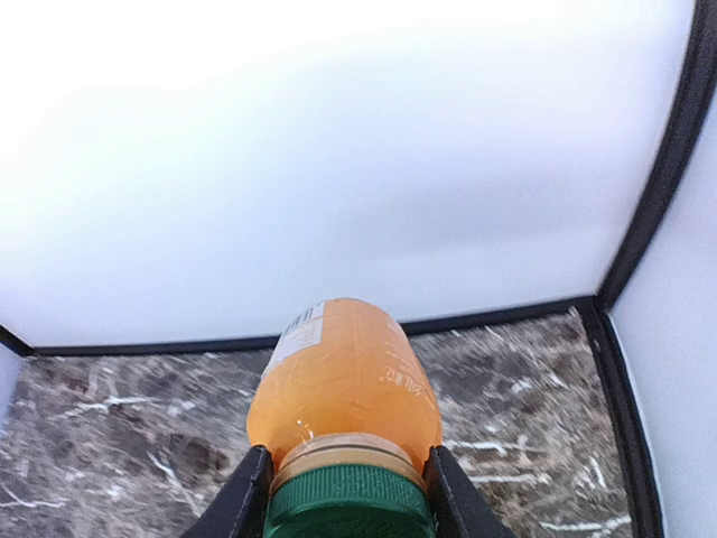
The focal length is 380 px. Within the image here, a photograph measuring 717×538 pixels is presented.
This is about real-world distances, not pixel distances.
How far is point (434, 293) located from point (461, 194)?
165 mm

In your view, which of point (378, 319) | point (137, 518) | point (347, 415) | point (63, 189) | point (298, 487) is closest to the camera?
point (298, 487)

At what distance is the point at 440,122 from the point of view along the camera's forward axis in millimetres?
311

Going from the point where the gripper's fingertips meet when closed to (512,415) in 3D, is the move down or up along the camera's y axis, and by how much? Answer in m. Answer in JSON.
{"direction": "down", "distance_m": 0.129}

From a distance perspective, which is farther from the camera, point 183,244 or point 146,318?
point 146,318

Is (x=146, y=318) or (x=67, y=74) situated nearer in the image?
(x=67, y=74)

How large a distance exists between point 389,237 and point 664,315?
0.358m

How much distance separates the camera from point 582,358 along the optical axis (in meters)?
0.445

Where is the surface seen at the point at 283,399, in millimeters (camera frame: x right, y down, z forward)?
(-18, 37, 104)

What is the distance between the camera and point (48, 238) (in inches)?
15.67

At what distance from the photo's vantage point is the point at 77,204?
361 millimetres

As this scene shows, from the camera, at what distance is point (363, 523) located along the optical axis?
2.68 inches

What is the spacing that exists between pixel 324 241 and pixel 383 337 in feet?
0.957

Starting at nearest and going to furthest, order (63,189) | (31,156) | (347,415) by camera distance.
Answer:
(347,415) < (31,156) < (63,189)

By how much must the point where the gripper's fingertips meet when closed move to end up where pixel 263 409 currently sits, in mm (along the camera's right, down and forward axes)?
(-25, -11, 13)

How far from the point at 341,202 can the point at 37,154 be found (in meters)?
0.337

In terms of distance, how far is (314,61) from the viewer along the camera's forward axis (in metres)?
0.267

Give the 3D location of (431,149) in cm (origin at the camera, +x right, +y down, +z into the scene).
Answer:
(7.6, -10.9, 33.2)

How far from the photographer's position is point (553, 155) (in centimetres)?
33.3

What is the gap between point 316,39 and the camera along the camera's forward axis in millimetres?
253

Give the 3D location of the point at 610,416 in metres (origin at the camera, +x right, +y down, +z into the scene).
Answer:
(0.335, 0.187, 0.388)

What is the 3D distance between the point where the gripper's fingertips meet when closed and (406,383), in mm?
29

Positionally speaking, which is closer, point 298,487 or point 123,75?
point 298,487

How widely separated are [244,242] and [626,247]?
1.564 feet

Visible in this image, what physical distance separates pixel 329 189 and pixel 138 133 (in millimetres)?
193

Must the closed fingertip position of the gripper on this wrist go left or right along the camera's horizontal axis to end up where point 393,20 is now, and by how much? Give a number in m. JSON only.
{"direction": "right", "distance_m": 0.033}

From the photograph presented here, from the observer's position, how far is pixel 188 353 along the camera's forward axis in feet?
1.904
